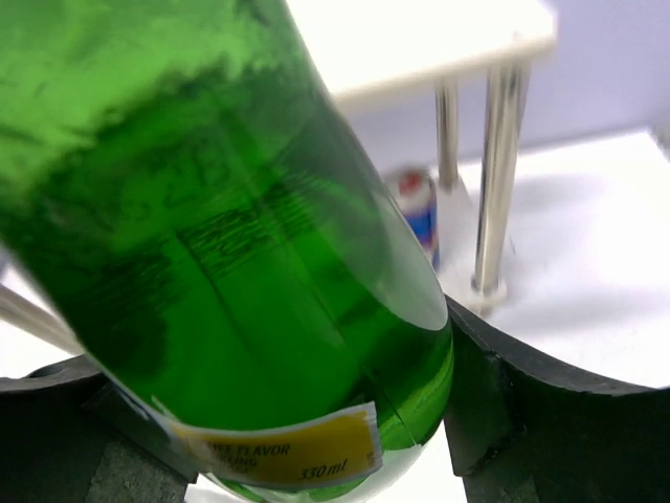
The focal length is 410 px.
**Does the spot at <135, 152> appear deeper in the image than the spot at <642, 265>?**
no

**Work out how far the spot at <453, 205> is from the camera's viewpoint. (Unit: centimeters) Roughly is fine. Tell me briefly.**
Estimated at 52 cm.

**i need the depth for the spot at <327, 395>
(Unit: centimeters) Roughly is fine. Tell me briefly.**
Around 7 cm.

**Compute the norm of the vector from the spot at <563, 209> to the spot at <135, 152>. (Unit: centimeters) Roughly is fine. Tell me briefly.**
Best guess: 61 cm.

